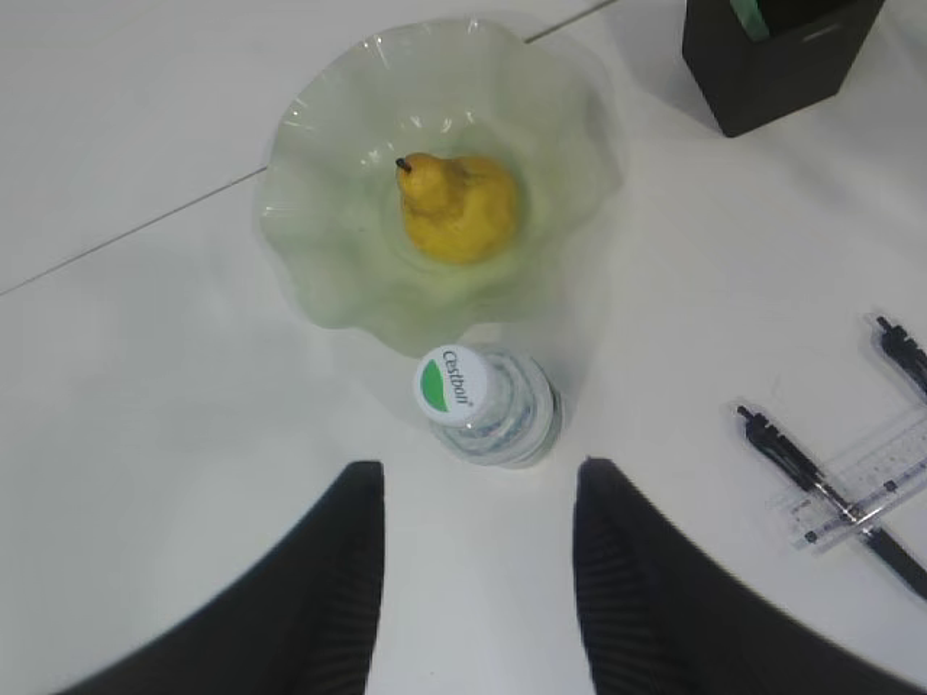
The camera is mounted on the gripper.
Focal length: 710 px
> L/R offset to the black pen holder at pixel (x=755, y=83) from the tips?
Right by 15.5 centimeters.
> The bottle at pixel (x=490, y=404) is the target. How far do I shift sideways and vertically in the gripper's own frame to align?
Right by 0.7 centimeters, down by 5.5 centimeters.
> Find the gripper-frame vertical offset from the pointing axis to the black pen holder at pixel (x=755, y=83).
Up by 5.5 centimeters.
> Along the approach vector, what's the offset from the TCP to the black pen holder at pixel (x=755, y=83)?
31.4 centimeters.
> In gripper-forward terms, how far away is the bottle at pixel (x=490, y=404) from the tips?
14.5 centimeters.
